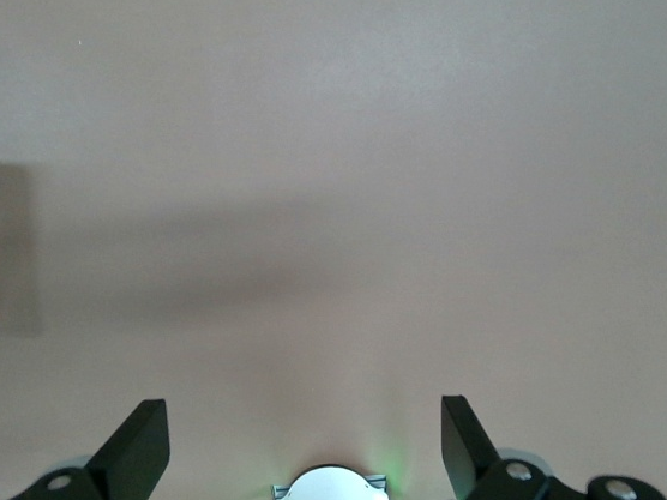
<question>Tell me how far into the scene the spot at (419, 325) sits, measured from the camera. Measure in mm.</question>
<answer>686 mm.</answer>
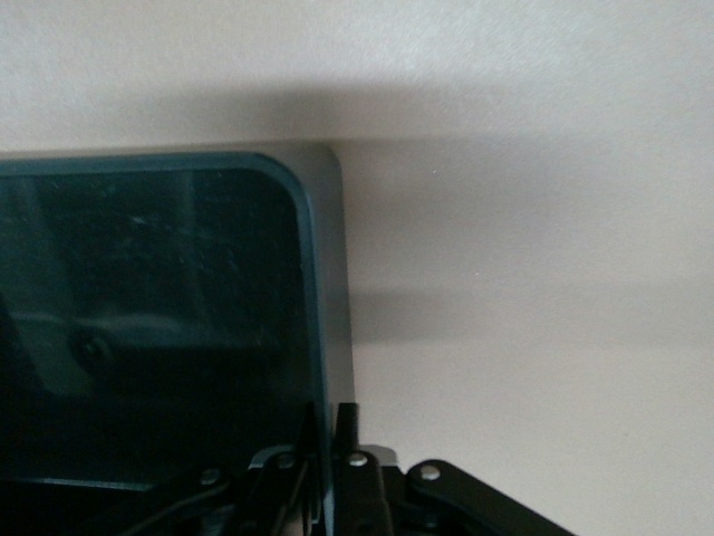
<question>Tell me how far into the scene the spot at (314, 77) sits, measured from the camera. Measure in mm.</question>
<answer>185 mm.</answer>
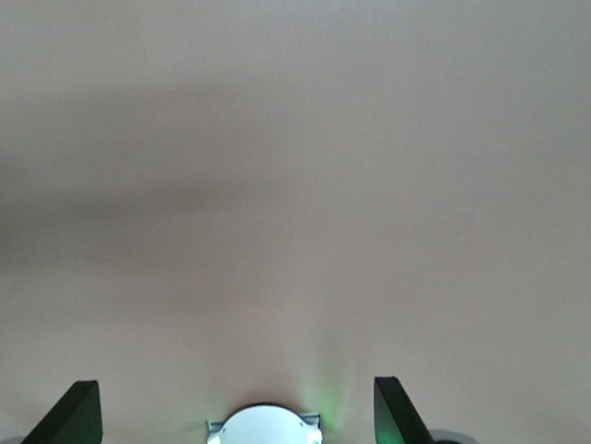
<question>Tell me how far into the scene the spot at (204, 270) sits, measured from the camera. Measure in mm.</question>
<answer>637 mm.</answer>
